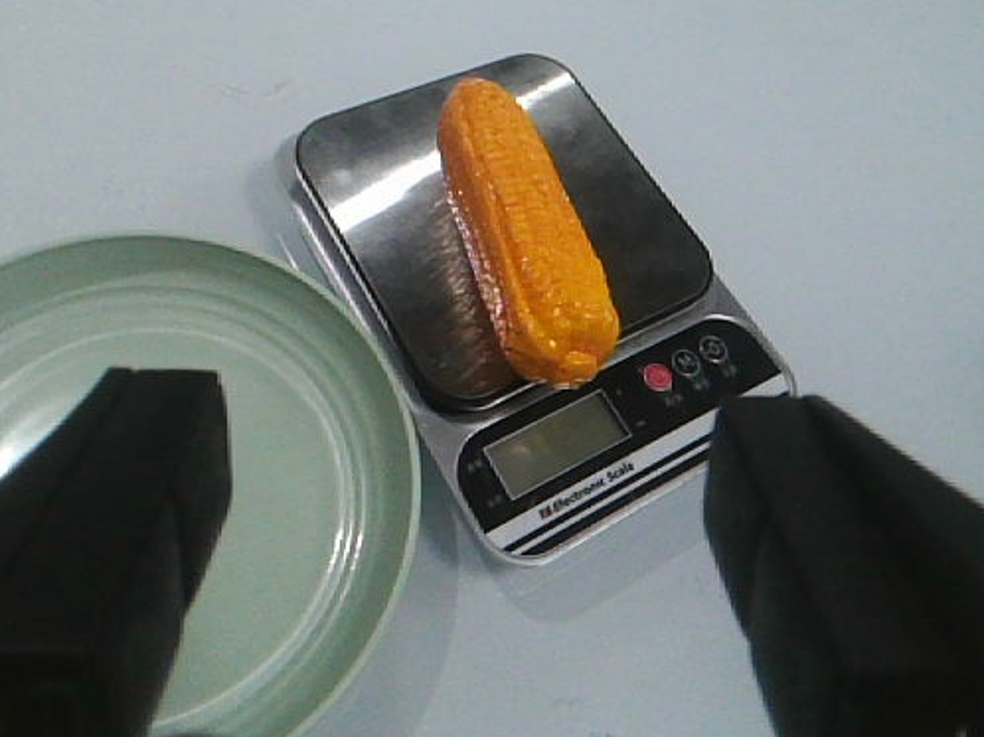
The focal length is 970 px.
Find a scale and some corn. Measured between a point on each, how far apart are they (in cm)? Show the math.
Scale: at (542, 463), depth ≈ 35.3 cm
Corn: at (534, 259), depth ≈ 33.8 cm
Gap across the image ≈ 7.5 cm
Depth gap = 35.3 - 33.8 = 1.5 cm
Straight-line distance = √(gap across the image² + depth gap²) = √(7.5² + 1.5²) = 7.6 cm
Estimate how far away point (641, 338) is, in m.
0.391
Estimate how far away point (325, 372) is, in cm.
37.2
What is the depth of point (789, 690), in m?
0.085
